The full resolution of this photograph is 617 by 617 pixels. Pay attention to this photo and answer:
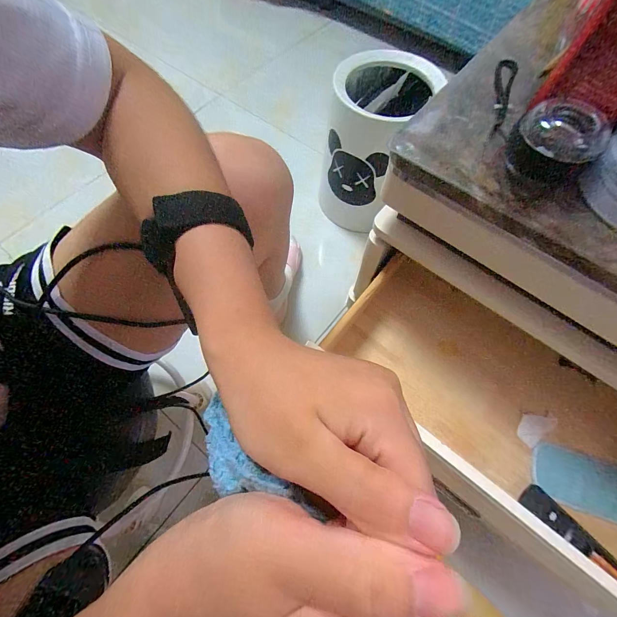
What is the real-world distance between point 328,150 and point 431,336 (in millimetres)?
455

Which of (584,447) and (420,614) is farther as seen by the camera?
(584,447)

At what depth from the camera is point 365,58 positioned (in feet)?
2.106

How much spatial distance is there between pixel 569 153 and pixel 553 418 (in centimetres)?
40.8

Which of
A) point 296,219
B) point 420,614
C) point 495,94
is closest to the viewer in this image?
point 420,614

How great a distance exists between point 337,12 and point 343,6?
2.17 inches

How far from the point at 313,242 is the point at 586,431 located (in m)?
0.672

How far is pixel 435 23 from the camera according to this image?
3.189 feet

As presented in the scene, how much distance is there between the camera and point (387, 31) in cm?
112.0

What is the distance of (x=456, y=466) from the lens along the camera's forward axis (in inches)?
13.62

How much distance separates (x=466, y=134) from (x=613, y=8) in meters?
0.119

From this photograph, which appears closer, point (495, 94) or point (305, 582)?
point (305, 582)

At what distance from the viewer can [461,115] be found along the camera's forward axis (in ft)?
1.065

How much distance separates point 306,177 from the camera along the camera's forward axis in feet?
2.449

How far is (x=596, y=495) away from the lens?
1.428 feet

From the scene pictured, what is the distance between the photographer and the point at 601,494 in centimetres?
43.6

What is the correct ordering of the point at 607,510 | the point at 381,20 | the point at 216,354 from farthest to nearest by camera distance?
the point at 381,20, the point at 607,510, the point at 216,354

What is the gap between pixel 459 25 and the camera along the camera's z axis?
94.4 cm

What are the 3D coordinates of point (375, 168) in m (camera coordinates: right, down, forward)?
(0.140, -0.293, 0.637)

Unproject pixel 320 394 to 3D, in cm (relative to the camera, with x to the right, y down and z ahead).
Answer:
(0.5, 3.4, 12.4)

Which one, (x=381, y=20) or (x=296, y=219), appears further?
(x=381, y=20)

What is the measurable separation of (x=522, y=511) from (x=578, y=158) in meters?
0.346

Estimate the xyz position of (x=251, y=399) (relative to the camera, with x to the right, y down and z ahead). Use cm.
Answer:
(-2.4, 3.8, 13.0)
